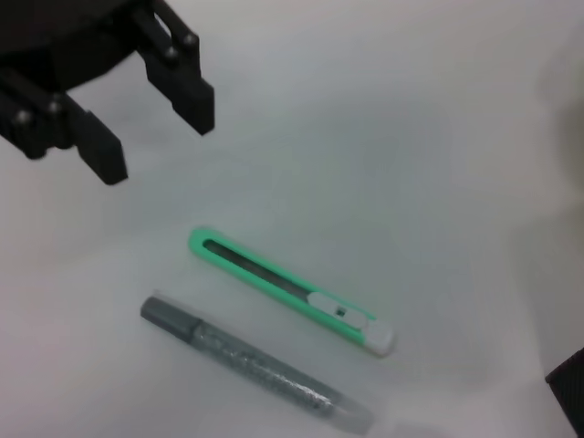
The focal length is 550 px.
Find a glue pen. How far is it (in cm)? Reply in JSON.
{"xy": [255, 365], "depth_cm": 27.4}
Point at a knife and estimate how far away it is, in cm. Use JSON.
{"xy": [286, 289], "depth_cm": 29.6}
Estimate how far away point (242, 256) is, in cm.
31.1
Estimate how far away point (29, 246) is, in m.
0.329
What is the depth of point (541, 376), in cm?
27.3
